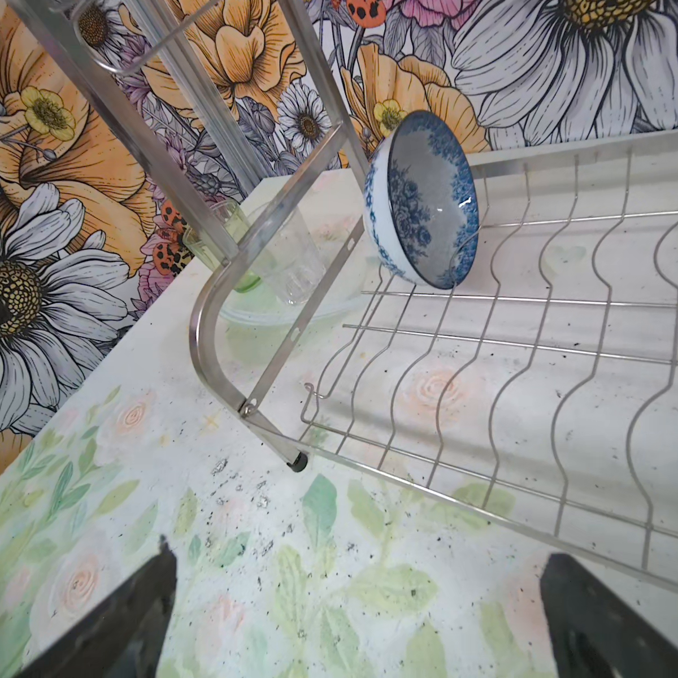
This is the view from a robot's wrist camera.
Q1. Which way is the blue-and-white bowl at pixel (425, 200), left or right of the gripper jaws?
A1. right

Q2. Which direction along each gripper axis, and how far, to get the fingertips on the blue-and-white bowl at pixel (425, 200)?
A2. right 6.2 cm, up 5.4 cm and forward 28.6 cm

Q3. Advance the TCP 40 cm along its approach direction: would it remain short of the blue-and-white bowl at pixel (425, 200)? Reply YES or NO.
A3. NO

